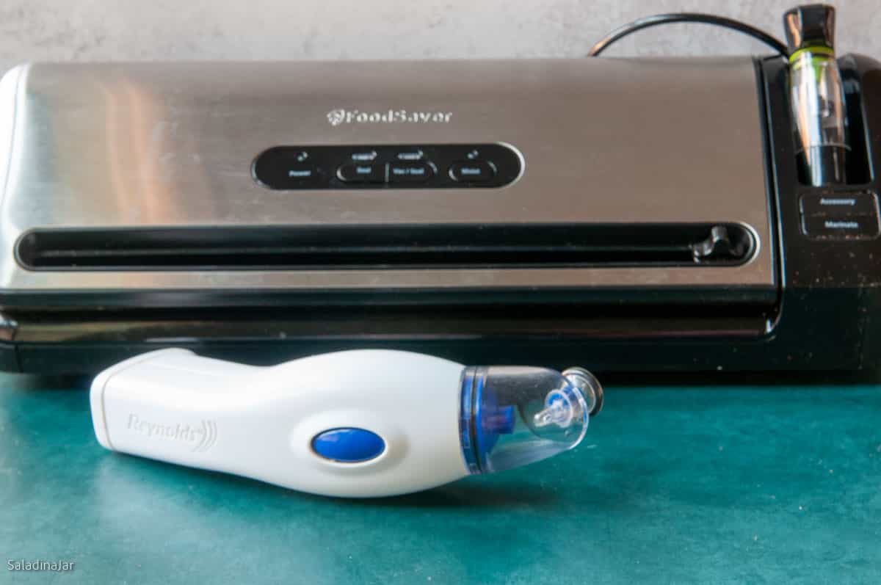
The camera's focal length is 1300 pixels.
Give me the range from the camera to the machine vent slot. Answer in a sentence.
The machine vent slot is at a depth of 582 millimetres.

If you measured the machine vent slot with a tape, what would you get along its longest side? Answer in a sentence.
A ruler laid along the machine vent slot would read about 330 millimetres.

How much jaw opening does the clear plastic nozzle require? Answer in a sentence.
The width of the clear plastic nozzle is 36 millimetres.

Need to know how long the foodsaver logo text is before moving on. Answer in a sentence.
The actual length of the foodsaver logo text is close to 58 millimetres.

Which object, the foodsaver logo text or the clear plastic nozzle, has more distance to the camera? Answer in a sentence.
Looking at the foodsaver logo text and the clear plastic nozzle, the one further back is the foodsaver logo text.

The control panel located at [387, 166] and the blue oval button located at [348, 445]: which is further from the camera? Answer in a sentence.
Of the control panel located at [387, 166] and the blue oval button located at [348, 445], the one sitting further away is the control panel.

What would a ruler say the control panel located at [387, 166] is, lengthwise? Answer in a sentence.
At its longest, the control panel located at [387, 166] measures roughly 122 millimetres.

